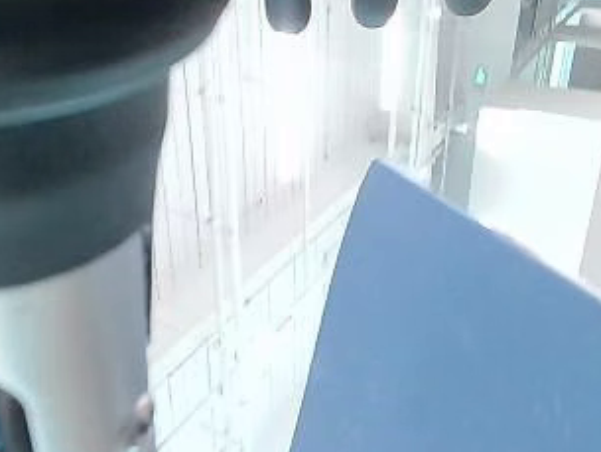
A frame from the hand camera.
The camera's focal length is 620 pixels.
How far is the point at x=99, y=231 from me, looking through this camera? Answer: ~61mm
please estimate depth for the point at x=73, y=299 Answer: ~62mm
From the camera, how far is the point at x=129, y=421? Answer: ~74mm
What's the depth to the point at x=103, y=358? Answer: ~68mm
